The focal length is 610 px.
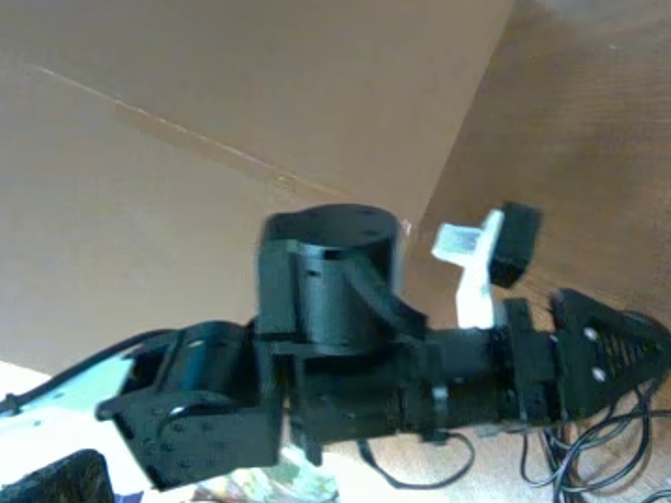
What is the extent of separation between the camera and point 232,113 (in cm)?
89.4

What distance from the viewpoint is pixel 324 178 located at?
0.926m

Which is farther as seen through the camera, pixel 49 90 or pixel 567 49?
pixel 49 90

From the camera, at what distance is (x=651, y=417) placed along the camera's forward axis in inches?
13.96

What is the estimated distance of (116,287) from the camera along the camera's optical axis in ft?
3.003

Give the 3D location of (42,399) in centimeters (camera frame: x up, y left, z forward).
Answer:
(-7.7, 15.1, 33.4)

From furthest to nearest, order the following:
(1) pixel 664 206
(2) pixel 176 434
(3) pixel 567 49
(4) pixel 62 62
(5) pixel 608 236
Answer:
(4) pixel 62 62, (3) pixel 567 49, (5) pixel 608 236, (1) pixel 664 206, (2) pixel 176 434

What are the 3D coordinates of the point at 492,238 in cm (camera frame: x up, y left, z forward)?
(0.8, -9.2, 34.5)

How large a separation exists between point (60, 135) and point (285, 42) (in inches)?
13.03

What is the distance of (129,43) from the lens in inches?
33.96

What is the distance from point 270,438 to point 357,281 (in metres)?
0.090

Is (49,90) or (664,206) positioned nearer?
(664,206)

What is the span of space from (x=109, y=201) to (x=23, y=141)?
0.129 m

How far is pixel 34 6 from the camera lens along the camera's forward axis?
33.14 inches

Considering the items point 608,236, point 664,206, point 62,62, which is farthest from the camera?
point 62,62

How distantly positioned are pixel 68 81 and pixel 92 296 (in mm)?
297

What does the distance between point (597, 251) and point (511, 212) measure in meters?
0.169

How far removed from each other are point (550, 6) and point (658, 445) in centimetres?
62.0

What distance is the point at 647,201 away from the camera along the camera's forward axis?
1.433ft

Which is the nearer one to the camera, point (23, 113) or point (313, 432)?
point (313, 432)

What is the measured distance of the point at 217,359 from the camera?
31.1 cm

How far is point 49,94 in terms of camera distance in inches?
33.94

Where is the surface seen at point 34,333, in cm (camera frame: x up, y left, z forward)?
(-11.7, 42.1, 91.0)
